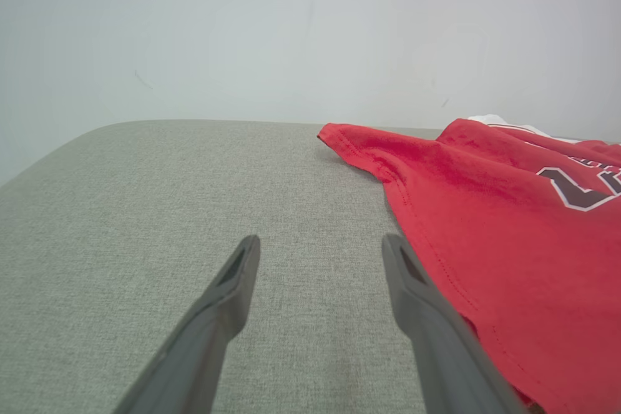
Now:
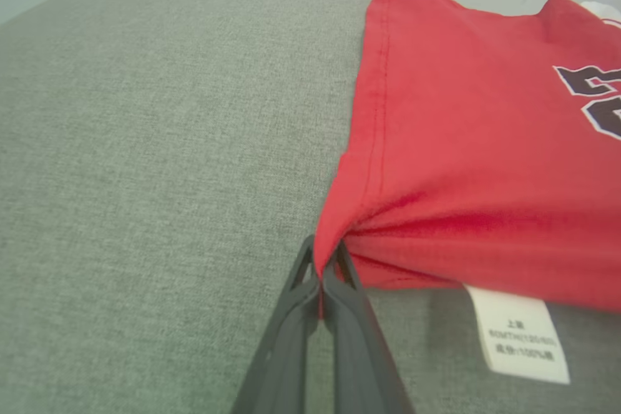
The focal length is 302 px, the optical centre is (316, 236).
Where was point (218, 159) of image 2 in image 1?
[159, 329]
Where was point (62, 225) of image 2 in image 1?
[29, 408]
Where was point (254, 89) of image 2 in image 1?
[193, 256]
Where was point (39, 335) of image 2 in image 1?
out of view
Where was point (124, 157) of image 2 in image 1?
[83, 337]
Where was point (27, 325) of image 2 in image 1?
out of view
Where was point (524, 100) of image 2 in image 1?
[414, 231]
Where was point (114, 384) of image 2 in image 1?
out of view
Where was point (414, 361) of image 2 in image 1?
out of view
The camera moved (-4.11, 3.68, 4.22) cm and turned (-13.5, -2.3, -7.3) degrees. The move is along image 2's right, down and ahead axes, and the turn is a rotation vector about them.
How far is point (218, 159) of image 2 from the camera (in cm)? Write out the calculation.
Same point in image 1: (159, 329)
Lens distortion: small
With the camera's turn undone = (159, 329) rotated by (13.5, 2.3, 7.3) degrees = (174, 236)
Parallax in y = 236 - 159 = 77 px
Pixels from centre = 236 - 236 = 0 px
Depth = (focal length * move down - pixels from centre * move ahead) / parallax = (302 * 3.68 - 0 * 4.22) / 77 = (1111.36 - 0) / 77 = 1111.36 / 77 = 14.4 cm
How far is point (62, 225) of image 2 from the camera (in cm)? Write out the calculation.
Same point in image 1: (29, 408)
Lens distortion: too large to triangulate
Depth ~ 12.0 cm
